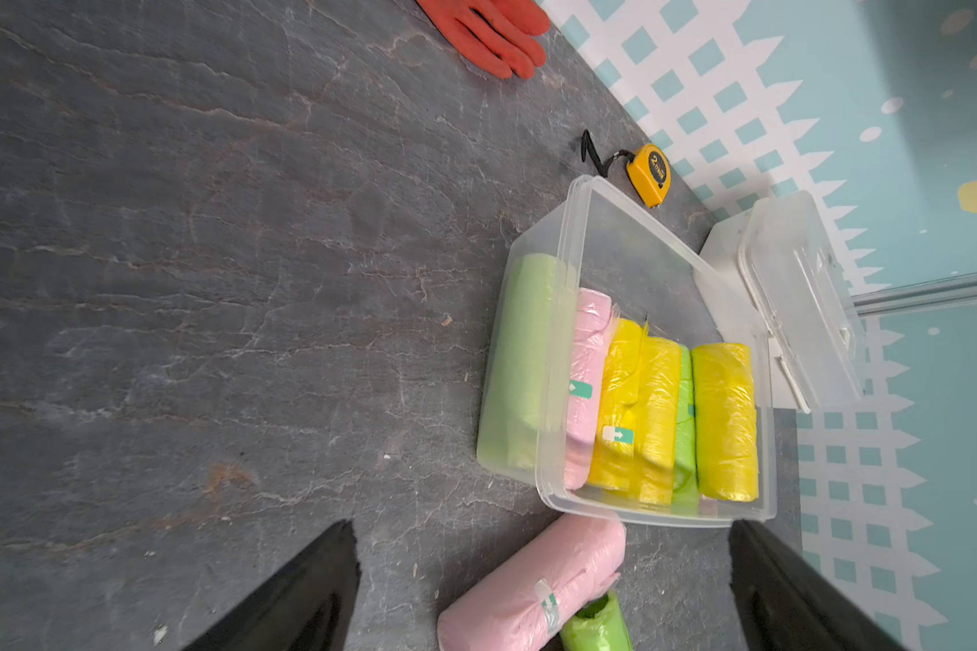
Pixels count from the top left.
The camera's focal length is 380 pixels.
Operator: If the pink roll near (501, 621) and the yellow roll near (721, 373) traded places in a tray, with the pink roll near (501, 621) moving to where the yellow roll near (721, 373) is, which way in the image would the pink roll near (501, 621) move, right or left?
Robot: right
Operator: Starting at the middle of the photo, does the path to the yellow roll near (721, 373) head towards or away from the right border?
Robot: towards
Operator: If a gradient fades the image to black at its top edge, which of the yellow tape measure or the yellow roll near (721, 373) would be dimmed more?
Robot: the yellow tape measure
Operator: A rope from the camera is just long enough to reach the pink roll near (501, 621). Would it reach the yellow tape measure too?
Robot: no
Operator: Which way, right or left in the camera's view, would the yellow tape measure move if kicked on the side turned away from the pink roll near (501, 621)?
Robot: left
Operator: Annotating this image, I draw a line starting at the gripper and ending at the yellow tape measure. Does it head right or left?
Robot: right
